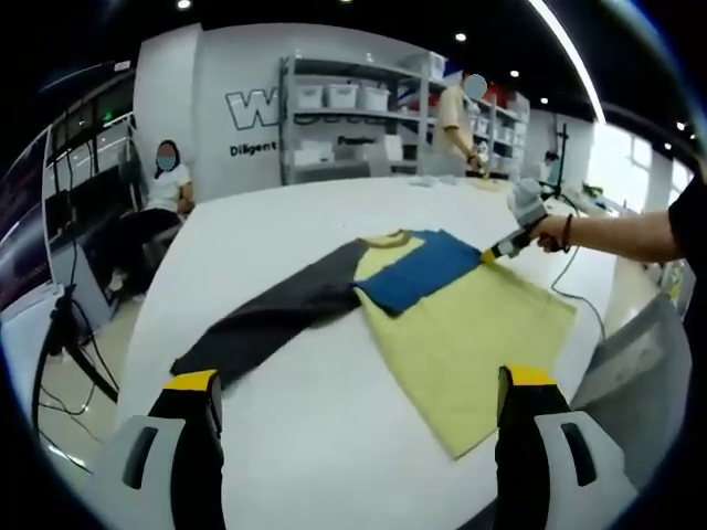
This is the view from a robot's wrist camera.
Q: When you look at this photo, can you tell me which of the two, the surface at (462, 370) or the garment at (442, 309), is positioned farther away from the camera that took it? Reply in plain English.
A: Depth comparison of the surface at (462, 370) and the garment at (442, 309): the farther is the garment at (442, 309).
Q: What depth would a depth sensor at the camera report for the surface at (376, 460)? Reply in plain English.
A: The picture puts the surface at (376, 460) at a depth of 15.3 centimetres.
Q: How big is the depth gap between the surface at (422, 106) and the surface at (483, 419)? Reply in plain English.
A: Relative to the surface at (483, 419), the surface at (422, 106) is further back by 195.6 centimetres.
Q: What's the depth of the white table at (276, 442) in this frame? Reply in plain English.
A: The distance between the lens and the white table at (276, 442) is 16.3 centimetres.
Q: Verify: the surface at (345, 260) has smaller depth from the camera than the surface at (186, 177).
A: Yes
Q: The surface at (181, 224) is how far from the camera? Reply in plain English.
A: The surface at (181, 224) sits 145.1 centimetres from the camera.
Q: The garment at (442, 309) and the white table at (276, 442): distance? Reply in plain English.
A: The distance separating the garment at (442, 309) and the white table at (276, 442) is roughly 27.8 centimetres.
